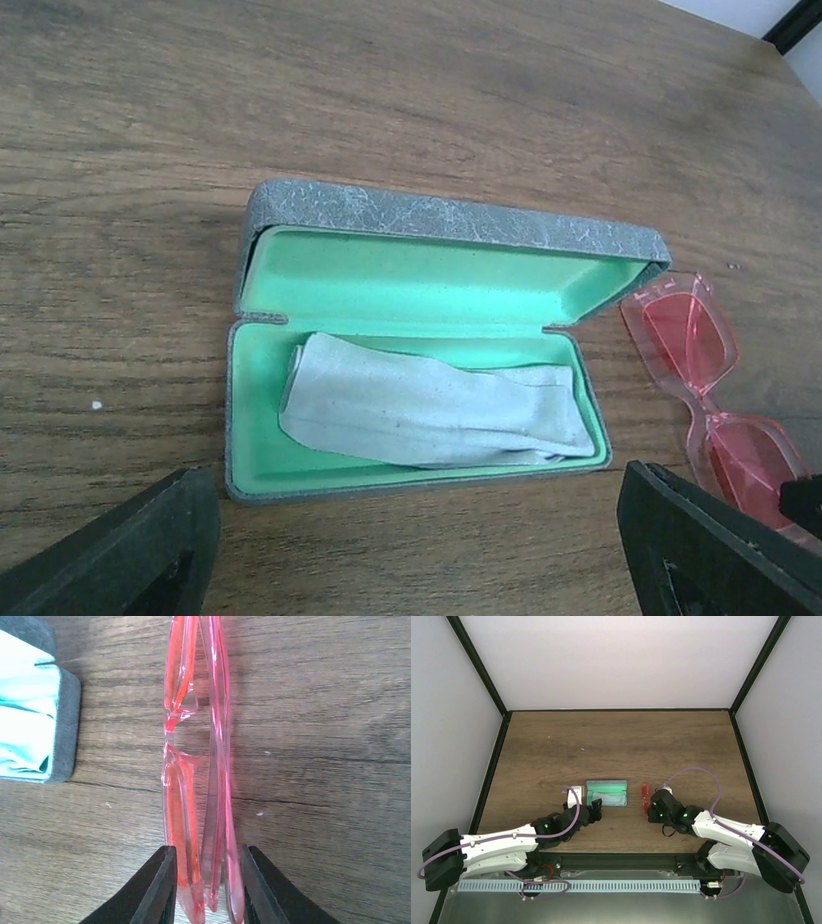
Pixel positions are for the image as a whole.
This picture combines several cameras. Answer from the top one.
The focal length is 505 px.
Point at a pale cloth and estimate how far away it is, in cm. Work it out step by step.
Location: (424, 411)
Opposite edges: (431, 467), (444, 363)
Size in pixels = sqrt((444 - 431)^2 + (467 - 363)^2) = 105 px
Real size ≈ 4.3 cm
Distance from the camera = focal length * real size / size in pixels = 505 * 4.3 / 105 = 20.7 cm
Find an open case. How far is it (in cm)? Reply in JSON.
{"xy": [437, 237], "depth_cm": 15.2}
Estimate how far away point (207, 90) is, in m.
0.261
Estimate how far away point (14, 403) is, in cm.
16.3
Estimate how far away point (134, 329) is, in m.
0.189
